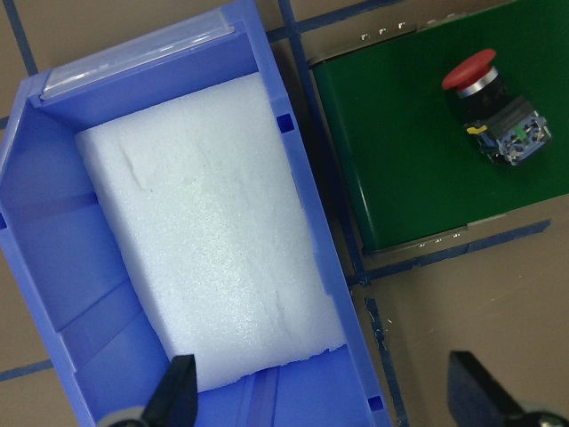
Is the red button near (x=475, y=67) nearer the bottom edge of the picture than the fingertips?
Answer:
No.
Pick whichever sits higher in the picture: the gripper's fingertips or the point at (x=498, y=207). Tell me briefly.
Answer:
In the picture, the point at (x=498, y=207) appears higher than the gripper's fingertips.
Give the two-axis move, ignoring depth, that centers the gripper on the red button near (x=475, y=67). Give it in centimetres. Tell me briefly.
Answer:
You'd go 11.5 cm to the right and 14.4 cm up.
